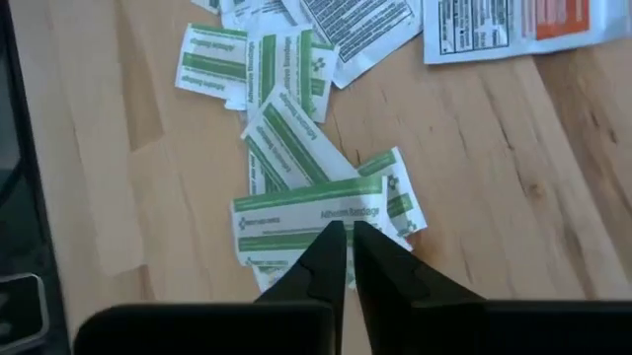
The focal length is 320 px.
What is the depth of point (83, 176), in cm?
22.1
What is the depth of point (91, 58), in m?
0.219
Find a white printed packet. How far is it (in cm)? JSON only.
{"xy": [479, 30], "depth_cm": 12.0}
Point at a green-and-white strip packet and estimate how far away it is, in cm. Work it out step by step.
Location: (385, 166)
Opposite edges: (377, 157), (412, 232)
Span in the image = sqrt((412 - 377)**2 + (232 - 157)**2) = 83 px
Actual span ~ 3.4 cm
Depth = focal length * actual span / span in the image = 320 * 3.4 / 83 = 13.1 cm
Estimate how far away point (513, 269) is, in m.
0.116
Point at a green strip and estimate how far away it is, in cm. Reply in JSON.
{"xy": [358, 186], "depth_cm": 13.7}
